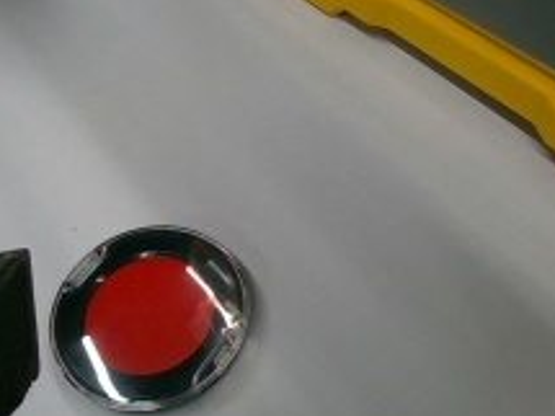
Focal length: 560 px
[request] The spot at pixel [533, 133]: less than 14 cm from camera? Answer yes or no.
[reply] no
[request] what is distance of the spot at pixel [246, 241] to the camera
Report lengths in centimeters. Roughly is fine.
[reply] 19 cm
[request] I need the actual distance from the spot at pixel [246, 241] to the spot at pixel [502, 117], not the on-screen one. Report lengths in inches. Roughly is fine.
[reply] 4 in
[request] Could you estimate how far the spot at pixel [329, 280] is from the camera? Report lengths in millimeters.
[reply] 181 mm
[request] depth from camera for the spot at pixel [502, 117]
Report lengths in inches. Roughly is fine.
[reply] 9 in
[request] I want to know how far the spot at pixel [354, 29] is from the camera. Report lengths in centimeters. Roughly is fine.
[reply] 26 cm
